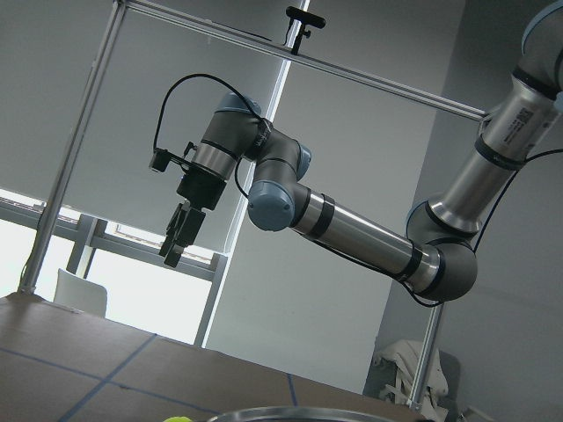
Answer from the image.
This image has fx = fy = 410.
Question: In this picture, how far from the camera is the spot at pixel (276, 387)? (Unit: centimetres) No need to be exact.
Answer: 103 centimetres

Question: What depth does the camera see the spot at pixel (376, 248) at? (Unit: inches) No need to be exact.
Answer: 27 inches

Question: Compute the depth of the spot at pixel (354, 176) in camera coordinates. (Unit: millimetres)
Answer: 2458 millimetres

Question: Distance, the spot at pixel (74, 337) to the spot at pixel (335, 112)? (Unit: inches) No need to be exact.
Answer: 77 inches

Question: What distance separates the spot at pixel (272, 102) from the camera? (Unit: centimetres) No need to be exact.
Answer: 245 centimetres

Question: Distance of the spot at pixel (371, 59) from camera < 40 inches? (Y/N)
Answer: N

